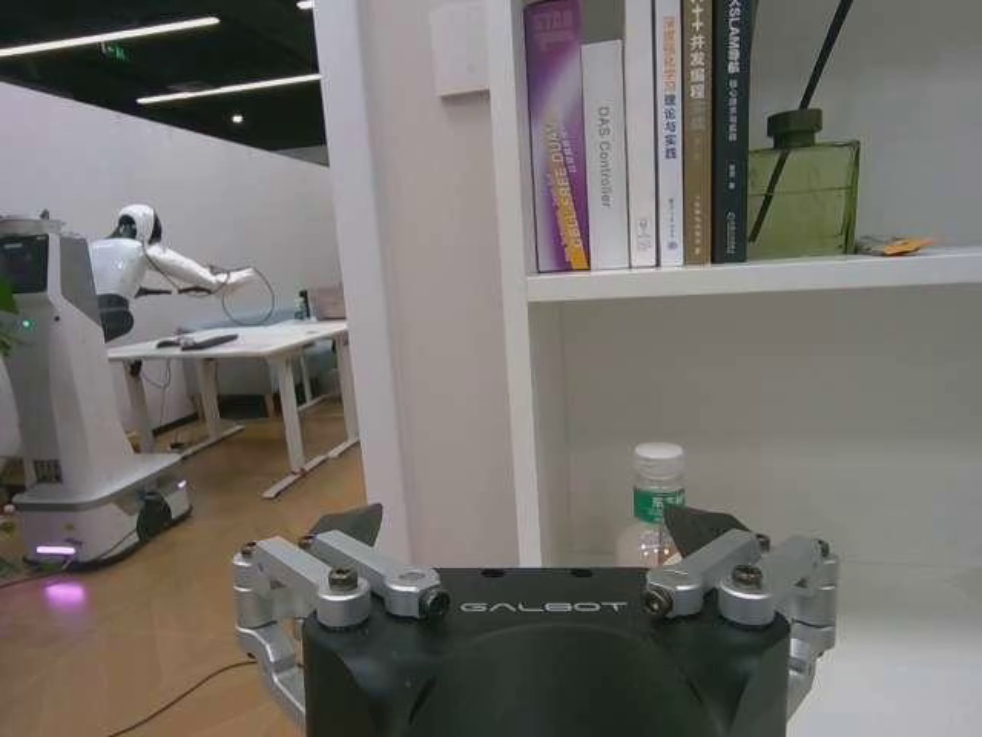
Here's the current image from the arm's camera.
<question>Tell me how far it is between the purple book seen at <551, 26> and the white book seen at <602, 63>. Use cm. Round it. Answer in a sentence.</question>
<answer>The segment joining the purple book seen at <551, 26> and the white book seen at <602, 63> has a length of 5 cm.</answer>
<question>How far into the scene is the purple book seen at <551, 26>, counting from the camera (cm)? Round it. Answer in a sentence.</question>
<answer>Along the camera's viewing axis, the purple book seen at <551, 26> is 45 cm out.</answer>
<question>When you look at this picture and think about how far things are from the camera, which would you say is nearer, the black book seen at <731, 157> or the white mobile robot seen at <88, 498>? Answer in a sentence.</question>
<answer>Of the two, the black book seen at <731, 157> and the white mobile robot seen at <88, 498>, the one nearest the camera is the black book.</answer>
